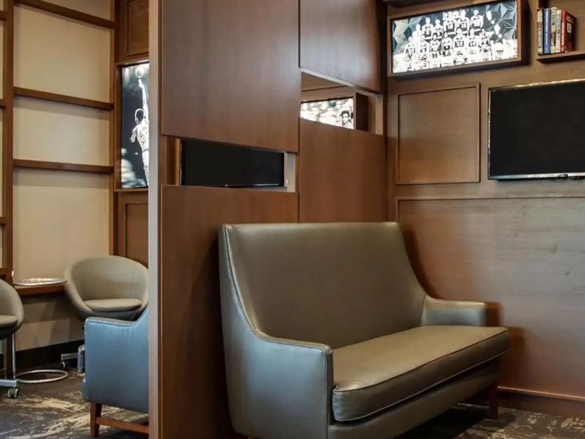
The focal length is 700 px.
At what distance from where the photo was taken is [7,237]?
5543mm

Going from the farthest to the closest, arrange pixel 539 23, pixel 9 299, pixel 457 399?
pixel 9 299 > pixel 539 23 > pixel 457 399

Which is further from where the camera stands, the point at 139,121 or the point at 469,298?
the point at 139,121

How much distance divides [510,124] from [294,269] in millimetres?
1809

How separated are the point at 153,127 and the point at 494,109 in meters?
2.35

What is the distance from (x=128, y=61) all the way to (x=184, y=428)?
13.3 ft

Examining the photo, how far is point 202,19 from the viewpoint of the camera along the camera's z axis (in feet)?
10.7

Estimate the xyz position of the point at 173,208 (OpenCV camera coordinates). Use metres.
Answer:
(-0.53, -0.05, 3.15)

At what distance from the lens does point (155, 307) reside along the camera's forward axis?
3.09m

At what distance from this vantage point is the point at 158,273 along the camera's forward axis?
3.09m

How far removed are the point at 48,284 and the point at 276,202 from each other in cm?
268

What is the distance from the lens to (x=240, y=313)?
3201 mm

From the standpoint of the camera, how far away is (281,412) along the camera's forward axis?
302 centimetres

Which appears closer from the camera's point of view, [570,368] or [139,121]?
[570,368]

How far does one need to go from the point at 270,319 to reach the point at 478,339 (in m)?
1.27

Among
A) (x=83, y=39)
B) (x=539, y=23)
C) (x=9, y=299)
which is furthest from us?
(x=83, y=39)

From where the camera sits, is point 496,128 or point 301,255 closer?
point 301,255

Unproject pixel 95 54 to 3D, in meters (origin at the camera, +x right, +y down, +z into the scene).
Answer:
(-1.76, -1.48, 6.33)

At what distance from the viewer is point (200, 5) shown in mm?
3252

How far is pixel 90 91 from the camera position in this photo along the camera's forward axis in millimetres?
6265

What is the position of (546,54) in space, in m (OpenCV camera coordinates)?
(1.54, -1.00, 4.18)

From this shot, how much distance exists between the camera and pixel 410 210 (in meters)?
4.81

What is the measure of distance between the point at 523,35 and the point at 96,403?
10.8 ft
